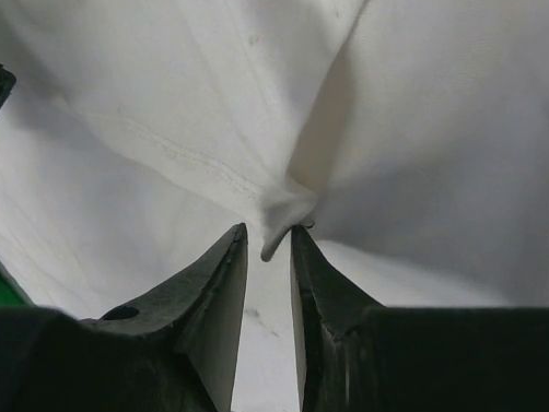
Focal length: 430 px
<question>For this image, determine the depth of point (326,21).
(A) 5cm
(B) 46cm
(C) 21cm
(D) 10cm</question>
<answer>D</answer>
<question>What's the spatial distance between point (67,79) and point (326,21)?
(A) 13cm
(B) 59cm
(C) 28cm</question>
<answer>A</answer>
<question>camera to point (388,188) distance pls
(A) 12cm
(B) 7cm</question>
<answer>A</answer>
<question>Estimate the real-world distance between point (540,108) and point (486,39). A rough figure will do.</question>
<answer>2cm</answer>
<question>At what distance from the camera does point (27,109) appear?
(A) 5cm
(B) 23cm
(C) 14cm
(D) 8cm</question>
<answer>B</answer>
